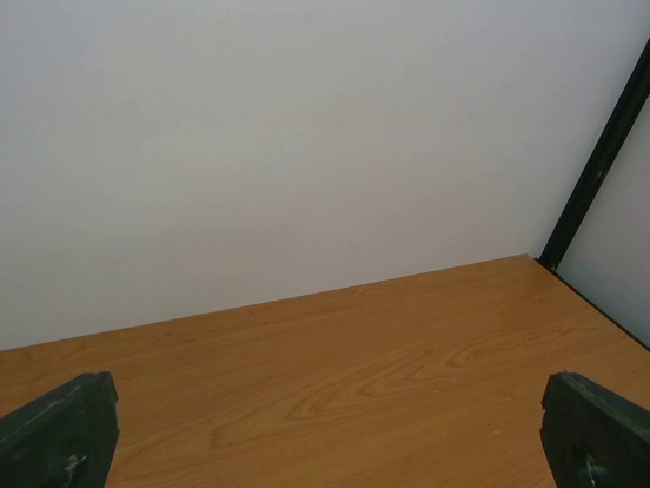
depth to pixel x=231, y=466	483 mm.
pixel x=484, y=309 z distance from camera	758 mm.
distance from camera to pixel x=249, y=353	614 mm.
